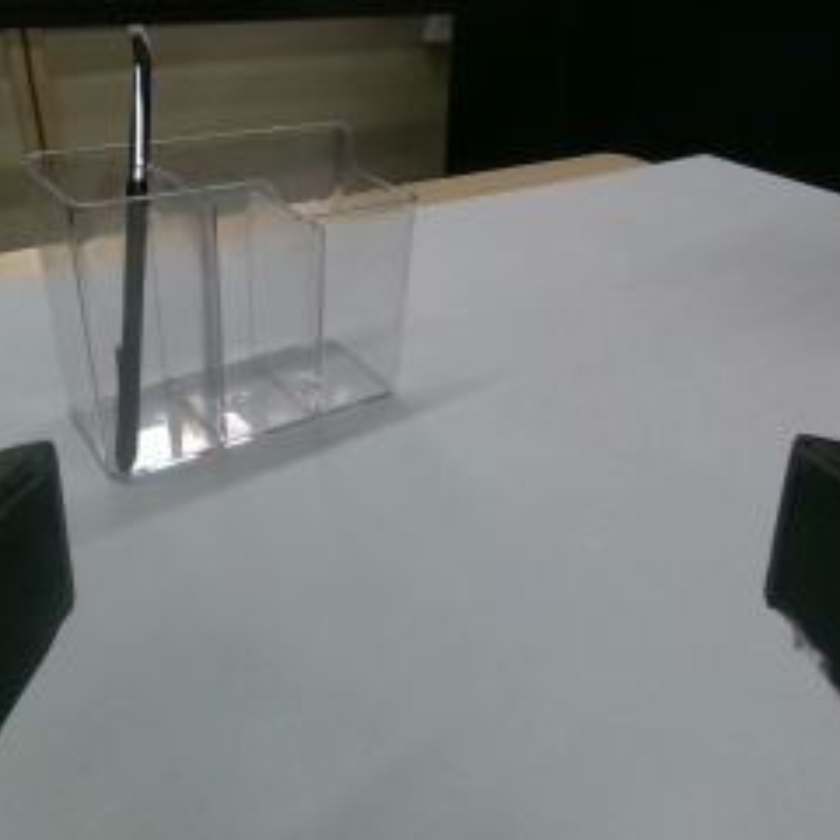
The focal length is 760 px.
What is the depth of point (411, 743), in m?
0.192
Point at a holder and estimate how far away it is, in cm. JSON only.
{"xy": [278, 229], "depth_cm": 25.3}
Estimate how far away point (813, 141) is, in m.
1.084
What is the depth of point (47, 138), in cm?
141.9
